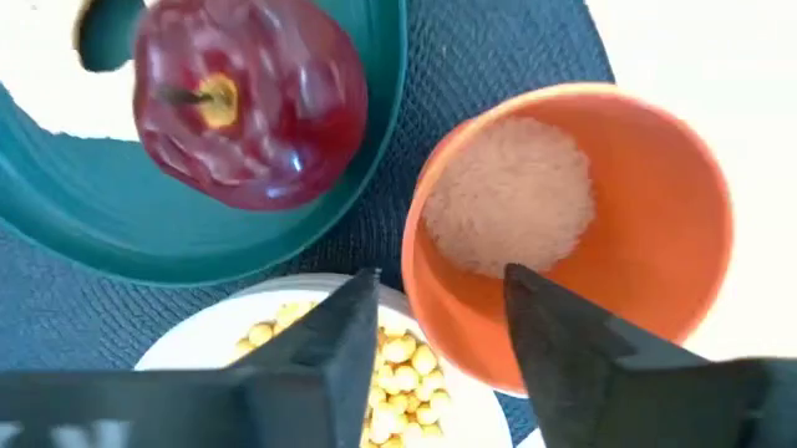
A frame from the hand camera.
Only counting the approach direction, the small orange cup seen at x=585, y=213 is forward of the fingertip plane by 6 cm.
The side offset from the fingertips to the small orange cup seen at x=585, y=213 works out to 7 cm right.
